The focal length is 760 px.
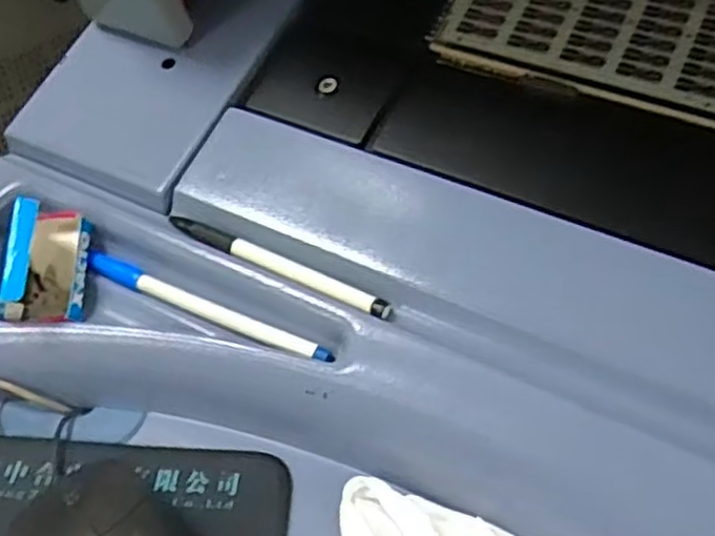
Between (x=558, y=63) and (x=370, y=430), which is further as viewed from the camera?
(x=558, y=63)

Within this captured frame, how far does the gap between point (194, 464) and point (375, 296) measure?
0.126 metres

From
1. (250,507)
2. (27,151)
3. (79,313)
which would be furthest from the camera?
(27,151)

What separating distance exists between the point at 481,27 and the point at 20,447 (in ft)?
1.101

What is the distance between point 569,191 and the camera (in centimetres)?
40.4

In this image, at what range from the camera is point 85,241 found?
417mm

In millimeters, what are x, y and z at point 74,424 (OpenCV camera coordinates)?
(-150, 82, 403)

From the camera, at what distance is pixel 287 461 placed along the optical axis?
38.7cm

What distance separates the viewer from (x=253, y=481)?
1.245 feet

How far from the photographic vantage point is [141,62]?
46.8 centimetres

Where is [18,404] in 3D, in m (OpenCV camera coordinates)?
(-0.185, 0.074, 0.417)

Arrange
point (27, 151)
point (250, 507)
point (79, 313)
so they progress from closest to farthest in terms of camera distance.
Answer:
point (250, 507)
point (79, 313)
point (27, 151)

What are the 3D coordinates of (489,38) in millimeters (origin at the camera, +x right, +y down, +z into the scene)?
(74, -128, 426)

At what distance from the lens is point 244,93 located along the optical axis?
445 millimetres

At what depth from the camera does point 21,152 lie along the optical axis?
0.463 metres

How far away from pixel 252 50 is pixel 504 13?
15.0cm

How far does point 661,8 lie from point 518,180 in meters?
0.122

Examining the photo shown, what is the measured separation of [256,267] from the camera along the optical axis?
1.295ft

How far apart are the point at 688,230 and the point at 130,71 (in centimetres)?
33.3

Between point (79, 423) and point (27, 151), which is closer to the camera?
point (79, 423)

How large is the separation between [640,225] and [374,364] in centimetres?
15.6

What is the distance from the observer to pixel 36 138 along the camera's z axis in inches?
18.25

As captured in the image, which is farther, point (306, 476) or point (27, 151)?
point (27, 151)
